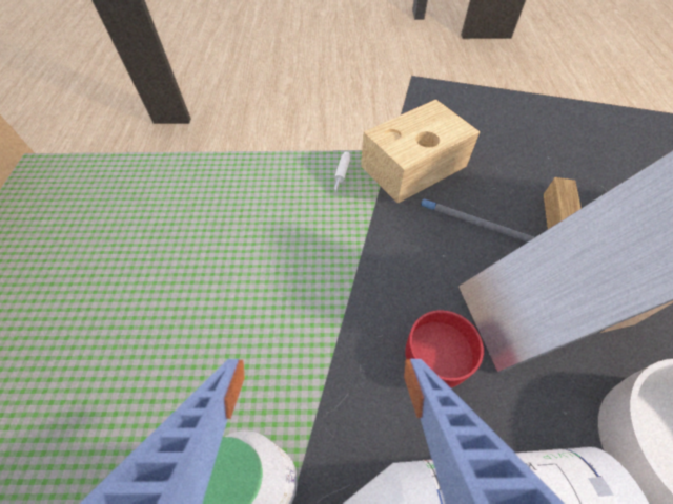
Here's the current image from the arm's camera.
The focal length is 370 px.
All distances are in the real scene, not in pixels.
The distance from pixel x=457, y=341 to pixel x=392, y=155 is 17.8 centimetres.
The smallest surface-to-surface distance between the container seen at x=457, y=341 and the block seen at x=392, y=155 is 13.3 centimetres.
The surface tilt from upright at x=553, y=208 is 0°.
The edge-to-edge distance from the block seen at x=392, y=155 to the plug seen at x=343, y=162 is 1.3 centimetres.
